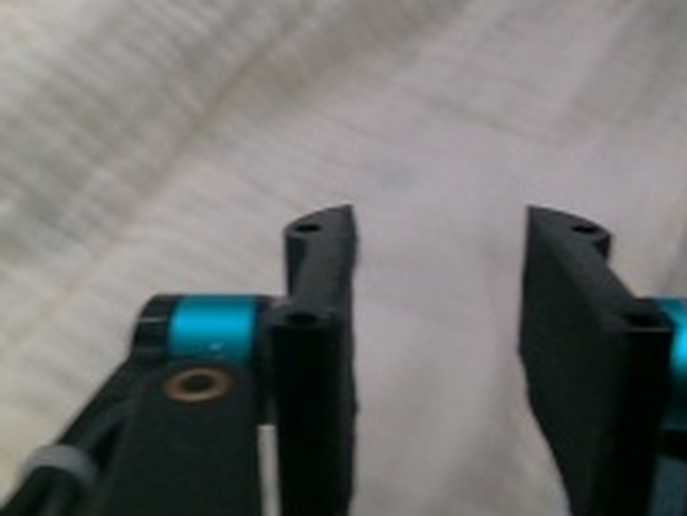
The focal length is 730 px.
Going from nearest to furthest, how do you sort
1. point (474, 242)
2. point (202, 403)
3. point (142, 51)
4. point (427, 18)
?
point (202, 403), point (474, 242), point (142, 51), point (427, 18)

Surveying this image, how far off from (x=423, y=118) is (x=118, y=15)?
3.87 inches

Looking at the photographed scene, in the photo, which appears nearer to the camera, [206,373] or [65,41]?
[206,373]

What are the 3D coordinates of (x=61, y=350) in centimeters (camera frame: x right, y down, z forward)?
(-6.9, 2.2, 18.1)

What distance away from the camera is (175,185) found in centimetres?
21.0

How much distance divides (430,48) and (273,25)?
0.054m

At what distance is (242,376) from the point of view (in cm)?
7.2

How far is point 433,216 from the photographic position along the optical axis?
0.206 metres

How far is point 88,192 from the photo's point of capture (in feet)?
0.681

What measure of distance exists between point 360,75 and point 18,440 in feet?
0.476

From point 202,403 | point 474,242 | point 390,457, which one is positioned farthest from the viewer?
point 474,242

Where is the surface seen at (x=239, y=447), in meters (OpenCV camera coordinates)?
(-0.009, 0.016, 0.062)

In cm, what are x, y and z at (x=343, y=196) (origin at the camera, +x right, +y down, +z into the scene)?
(0.0, -1.8, 20.9)

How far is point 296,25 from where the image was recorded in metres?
0.248

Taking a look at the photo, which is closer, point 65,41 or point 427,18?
point 65,41

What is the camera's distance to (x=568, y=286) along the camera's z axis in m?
0.088

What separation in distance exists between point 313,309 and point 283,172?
138 mm

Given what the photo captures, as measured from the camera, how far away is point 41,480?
0.065 meters

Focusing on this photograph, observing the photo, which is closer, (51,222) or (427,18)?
(51,222)

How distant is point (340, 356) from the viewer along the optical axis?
7.8 centimetres

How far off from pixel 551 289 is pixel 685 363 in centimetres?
2.2

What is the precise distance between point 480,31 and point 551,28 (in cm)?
2.6

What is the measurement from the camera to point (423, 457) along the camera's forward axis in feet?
0.553
